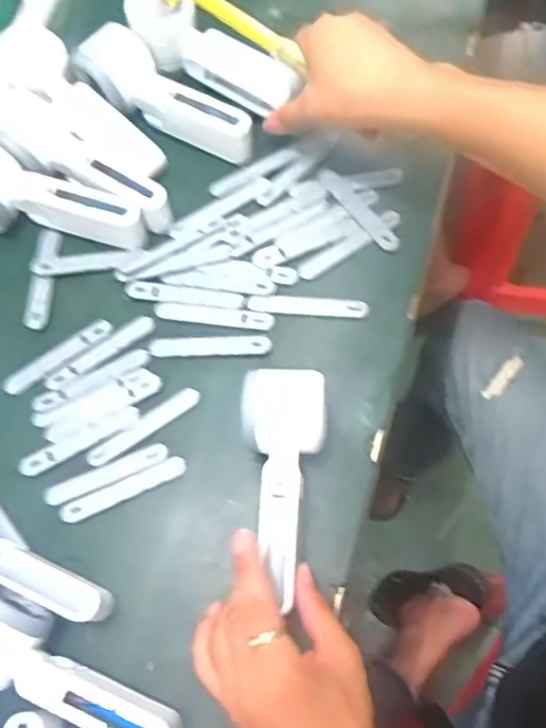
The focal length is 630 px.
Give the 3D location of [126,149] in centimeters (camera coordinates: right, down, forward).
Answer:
(-12.2, -17.5, 56.5)

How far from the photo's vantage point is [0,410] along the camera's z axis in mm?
504

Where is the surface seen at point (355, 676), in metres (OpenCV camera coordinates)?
(0.051, 0.195, 0.367)

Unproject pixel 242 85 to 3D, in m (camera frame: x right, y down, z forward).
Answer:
(-0.025, -0.234, 0.579)

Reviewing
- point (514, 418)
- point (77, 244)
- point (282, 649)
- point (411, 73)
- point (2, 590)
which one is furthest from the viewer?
point (514, 418)

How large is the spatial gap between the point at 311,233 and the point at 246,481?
0.214 meters

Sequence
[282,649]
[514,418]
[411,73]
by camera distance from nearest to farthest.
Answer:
[282,649] → [411,73] → [514,418]

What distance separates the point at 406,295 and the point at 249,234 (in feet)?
0.458

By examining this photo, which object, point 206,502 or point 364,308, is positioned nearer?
point 206,502

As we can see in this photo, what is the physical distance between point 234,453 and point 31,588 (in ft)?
0.545

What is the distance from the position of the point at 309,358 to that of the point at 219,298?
3.54 inches

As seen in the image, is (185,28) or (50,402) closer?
(50,402)

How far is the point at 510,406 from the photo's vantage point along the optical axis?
2.145ft

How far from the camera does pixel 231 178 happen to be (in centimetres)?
57.0

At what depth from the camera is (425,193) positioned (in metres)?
0.539

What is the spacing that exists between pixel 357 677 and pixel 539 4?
896 mm

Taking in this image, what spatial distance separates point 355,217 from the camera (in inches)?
21.08

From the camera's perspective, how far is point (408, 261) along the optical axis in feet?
1.694

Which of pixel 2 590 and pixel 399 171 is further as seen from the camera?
pixel 399 171

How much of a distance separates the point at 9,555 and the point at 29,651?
2.53 inches

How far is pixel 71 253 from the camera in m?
0.550

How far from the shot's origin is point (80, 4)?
70.0cm

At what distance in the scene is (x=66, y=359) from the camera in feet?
1.680
